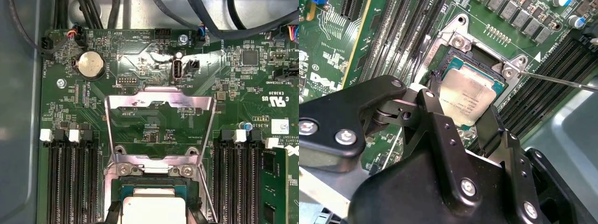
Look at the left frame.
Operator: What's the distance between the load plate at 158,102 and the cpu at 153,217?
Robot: 8.3 cm.
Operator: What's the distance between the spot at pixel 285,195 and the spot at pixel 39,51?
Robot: 19.3 cm.
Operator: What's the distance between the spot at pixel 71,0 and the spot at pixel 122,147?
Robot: 13.8 cm.
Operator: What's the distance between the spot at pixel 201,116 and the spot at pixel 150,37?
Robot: 7.4 cm.
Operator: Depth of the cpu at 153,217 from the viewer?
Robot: 14.4 cm.
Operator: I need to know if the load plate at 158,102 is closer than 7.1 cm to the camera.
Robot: No.
